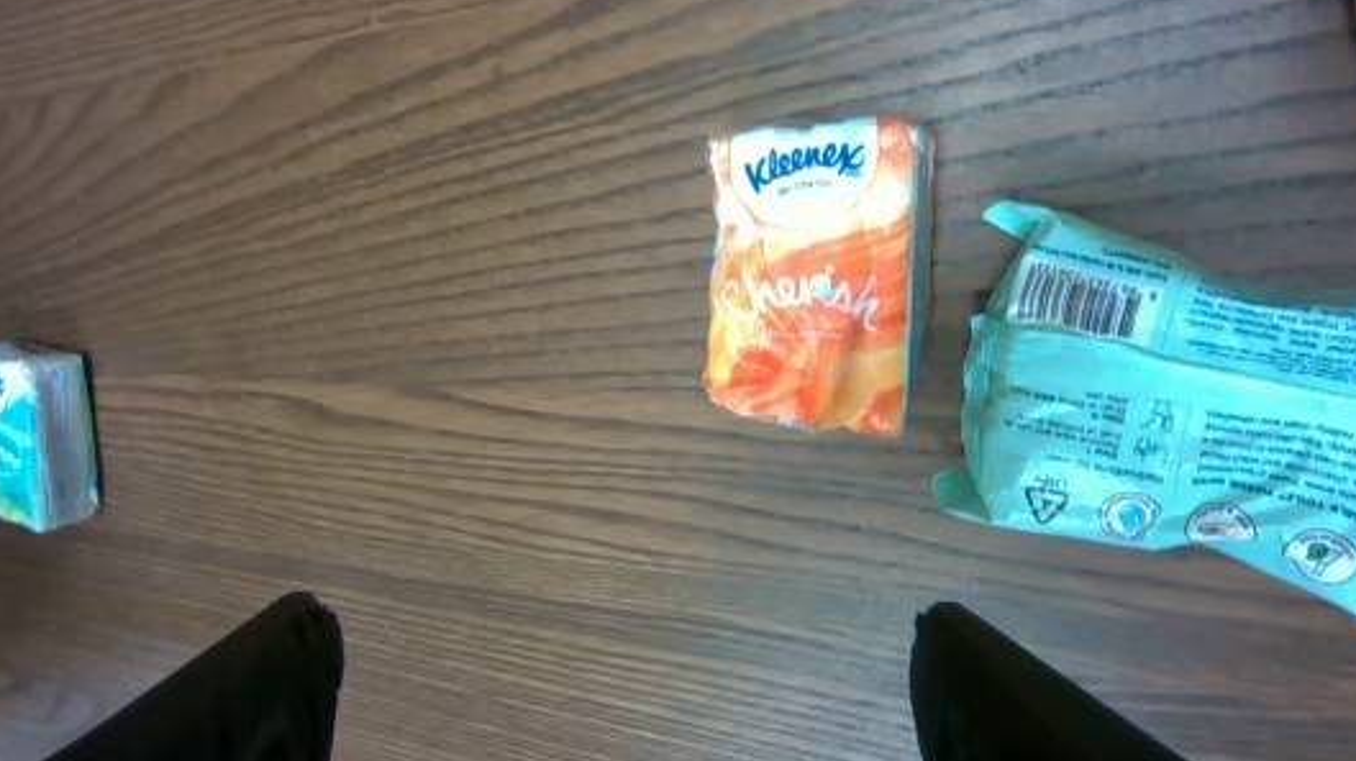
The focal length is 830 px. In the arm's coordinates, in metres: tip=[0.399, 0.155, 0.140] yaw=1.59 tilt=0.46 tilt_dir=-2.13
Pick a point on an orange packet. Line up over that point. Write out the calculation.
Orange packet: pixel (818, 198)
Where the gripper would land: (834, 396)
Offset right in the image ≈ -0.006 m
Offset up in the image ≈ 0.048 m
Image right, in the arm's axes = (cos(yaw), sin(yaw)) = (cos(1.59), sin(1.59)) = (-0.019, 1.000)
Image up, in the arm's axes = (-sin(yaw), cos(yaw)) = (-1.000, -0.019)
Move = offset right · image right + offset up · image up = -0.006 · (-0.019, 1.000) + 0.048 · (-1.000, -0.019) = (-0.048, -0.007) m
New position = tip + move = (0.399, 0.155) + (-0.048, -0.007) = (0.351, 0.148) m
Length of the move = √((-0.048)² + (-0.007)²) = 0.049 m
Lined up to begin with (within 0.02 m)? 0.049 ≥ 0.02, so no
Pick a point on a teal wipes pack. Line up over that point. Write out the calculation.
Teal wipes pack: pixel (21, 380)
Where the gripper would land: (834, 396)
Offset right in the image ≈ -0.331 m
Offset up in the image ≈ -0.031 m
Image right, in the arm's axes = (cos(yaw), sin(yaw)) = (cos(1.59), sin(1.59)) = (-0.019, 1.000)
Image up, in the arm's axes = (-sin(yaw), cos(yaw)) = (-1.000, -0.019)
Move = offset right · image right + offset up · image up = -0.331 · (-0.019, 1.000) + (-0.031) · (-1.000, -0.019) = (0.037, -0.330) m
New position = tip + move = (0.399, 0.155) + (0.037, -0.330) = (0.436, -0.175) m
Length of the move = √(0.037² + (-0.330)²) = 0.332 m
Lined up to begin with (within 0.02 m)? 0.332 ≥ 0.02, so no
